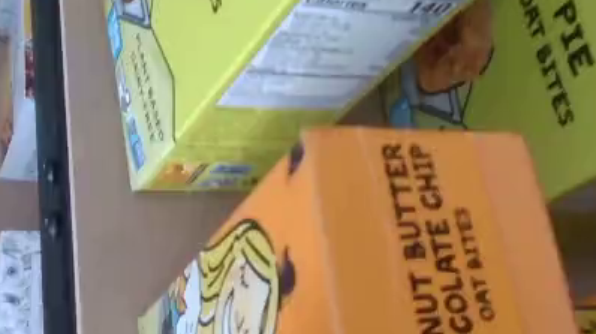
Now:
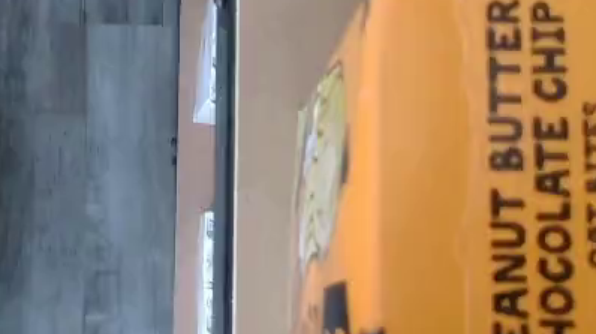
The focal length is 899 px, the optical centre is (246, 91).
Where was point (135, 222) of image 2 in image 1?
out of view
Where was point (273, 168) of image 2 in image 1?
out of view
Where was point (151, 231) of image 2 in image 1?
out of view
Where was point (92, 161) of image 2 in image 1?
out of view
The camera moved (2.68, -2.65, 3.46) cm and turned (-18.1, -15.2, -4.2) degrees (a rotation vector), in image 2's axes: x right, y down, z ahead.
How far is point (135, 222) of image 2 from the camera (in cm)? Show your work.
In image 1: out of view, so can't triangulate
Depth by eye ≈ 95.8 cm
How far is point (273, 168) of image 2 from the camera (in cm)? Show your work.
In image 1: out of view, so can't triangulate
Depth by eye ≈ 26.0 cm
